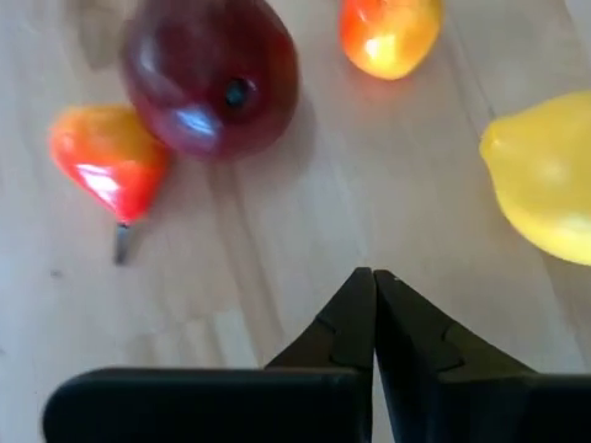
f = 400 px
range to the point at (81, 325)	5 inches.
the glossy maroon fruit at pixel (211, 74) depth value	4 inches.
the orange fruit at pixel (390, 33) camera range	4 inches.
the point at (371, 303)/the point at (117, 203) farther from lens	The point at (117, 203).
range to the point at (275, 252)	5 inches.
